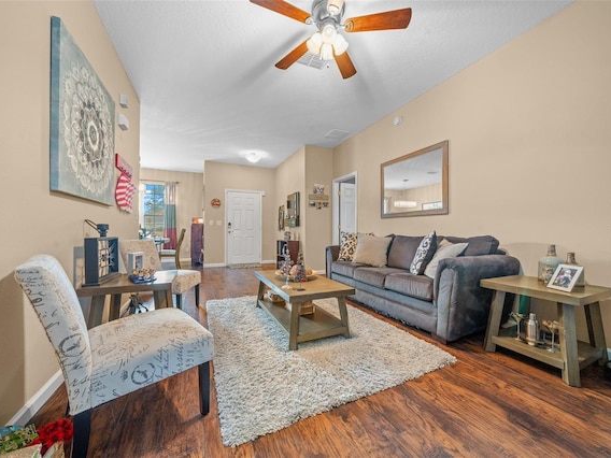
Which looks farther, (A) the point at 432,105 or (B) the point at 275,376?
(A) the point at 432,105

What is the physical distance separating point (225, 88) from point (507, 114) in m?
3.09

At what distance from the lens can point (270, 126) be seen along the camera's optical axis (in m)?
4.27

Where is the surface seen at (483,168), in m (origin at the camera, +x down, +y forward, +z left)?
(-0.63, 2.60, -1.84)

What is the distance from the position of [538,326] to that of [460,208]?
138cm

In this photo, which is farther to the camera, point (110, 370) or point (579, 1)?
point (579, 1)

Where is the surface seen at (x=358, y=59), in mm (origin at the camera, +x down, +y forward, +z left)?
(-1749, 2596, -550)

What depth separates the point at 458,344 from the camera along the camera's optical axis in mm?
2025

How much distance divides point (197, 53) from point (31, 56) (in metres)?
1.59

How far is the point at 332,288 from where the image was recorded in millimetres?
2033

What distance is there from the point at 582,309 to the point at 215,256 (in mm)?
6247

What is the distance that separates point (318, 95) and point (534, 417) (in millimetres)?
3499

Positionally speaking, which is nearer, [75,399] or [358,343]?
[75,399]

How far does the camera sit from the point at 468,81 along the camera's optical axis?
273cm

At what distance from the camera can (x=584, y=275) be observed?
6.21ft

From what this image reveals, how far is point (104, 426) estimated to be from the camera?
116cm

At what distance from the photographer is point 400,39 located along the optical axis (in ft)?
7.58

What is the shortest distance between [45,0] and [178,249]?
2.86 metres

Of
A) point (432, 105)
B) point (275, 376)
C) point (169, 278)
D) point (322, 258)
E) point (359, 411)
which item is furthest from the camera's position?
point (322, 258)

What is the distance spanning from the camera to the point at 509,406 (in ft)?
4.28

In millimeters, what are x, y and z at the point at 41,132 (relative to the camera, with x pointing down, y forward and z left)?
(-499, 1304, 1370)

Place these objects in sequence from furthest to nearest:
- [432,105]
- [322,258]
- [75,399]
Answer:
1. [322,258]
2. [432,105]
3. [75,399]

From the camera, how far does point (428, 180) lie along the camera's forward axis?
3219mm
